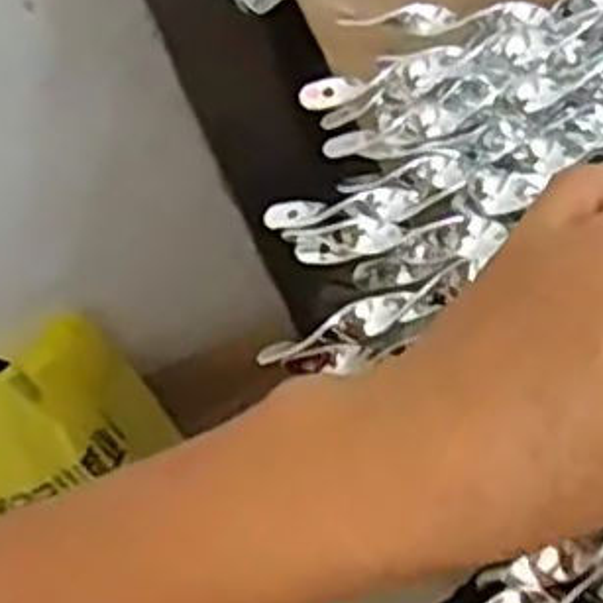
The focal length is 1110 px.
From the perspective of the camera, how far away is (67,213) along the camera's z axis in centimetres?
78.1

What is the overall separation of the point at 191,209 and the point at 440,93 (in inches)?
17.88

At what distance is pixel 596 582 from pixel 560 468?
0.09m

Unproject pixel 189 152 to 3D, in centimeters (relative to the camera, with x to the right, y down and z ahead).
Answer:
(-7.5, -10.1, 76.0)

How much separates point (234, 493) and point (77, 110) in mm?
472

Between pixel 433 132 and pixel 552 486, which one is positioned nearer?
pixel 552 486

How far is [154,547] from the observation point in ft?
0.87

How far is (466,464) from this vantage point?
0.849ft

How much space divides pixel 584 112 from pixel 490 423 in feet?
0.52

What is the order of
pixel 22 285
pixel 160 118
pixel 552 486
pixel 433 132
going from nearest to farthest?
pixel 552 486 → pixel 433 132 → pixel 160 118 → pixel 22 285

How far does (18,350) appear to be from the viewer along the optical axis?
86.6cm

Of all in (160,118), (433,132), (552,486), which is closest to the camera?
(552,486)

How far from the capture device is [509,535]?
0.26m

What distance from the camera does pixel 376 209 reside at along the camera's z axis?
35.9 cm

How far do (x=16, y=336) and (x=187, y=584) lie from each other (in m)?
0.62

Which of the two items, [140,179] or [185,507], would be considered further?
[140,179]

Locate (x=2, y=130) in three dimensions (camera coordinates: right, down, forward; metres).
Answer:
(-0.179, -0.104, 0.692)

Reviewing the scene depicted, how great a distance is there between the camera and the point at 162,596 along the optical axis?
0.27 m

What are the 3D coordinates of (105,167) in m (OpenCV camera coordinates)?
(-0.129, -0.089, 0.752)

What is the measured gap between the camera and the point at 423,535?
0.26 meters

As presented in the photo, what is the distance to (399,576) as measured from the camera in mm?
262

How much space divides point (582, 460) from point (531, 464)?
0.01 meters

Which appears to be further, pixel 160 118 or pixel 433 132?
pixel 160 118
